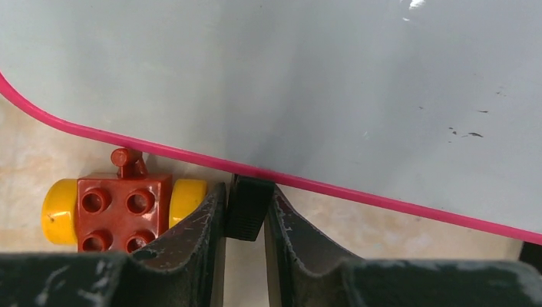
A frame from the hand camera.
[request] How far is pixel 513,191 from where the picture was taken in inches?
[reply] 6.2
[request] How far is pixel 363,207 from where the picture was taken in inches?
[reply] 6.2
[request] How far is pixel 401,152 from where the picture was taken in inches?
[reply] 5.9
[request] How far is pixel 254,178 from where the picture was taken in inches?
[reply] 5.6
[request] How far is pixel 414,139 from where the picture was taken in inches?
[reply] 5.8
